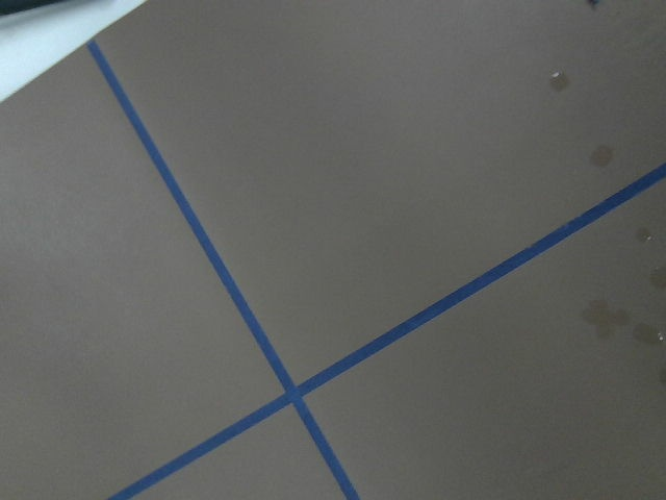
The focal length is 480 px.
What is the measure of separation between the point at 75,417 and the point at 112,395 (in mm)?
42

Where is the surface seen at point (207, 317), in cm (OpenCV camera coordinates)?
(-11.3, 5.8, 43.2)

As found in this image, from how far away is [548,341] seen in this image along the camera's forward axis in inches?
15.31

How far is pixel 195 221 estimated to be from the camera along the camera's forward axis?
441mm

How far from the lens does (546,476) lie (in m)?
0.382

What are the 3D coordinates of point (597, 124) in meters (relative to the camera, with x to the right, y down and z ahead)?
(0.217, -0.105, 0.397)

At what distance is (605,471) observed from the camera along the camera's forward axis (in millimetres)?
376

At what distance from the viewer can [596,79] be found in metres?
0.400

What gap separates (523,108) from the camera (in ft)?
1.334

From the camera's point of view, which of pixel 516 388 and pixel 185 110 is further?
pixel 185 110

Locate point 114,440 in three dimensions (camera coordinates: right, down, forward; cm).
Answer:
(-19.7, 16.9, 43.6)

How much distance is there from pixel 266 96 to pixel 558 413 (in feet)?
1.199

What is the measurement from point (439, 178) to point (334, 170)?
9.1 cm

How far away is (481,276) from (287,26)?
11.17 inches

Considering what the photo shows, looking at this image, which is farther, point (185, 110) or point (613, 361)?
point (185, 110)

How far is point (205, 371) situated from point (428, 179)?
25.7 centimetres

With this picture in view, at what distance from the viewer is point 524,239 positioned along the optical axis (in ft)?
1.305

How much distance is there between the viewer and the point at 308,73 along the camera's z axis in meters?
0.437

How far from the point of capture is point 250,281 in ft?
1.408

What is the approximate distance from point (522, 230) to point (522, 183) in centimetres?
3.9

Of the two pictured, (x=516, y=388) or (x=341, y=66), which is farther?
(x=341, y=66)
